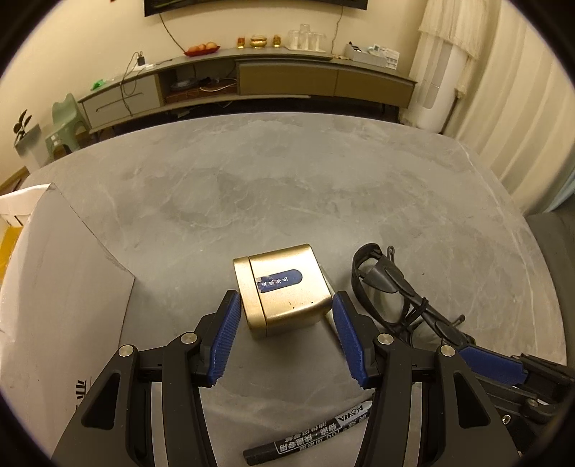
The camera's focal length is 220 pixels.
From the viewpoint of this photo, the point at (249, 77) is 1.009 metres away.
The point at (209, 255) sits 0.188 metres from the camera.
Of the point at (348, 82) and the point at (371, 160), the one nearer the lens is the point at (371, 160).
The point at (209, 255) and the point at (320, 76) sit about 1.326 metres from each other.
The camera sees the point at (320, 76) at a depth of 1.042 metres.
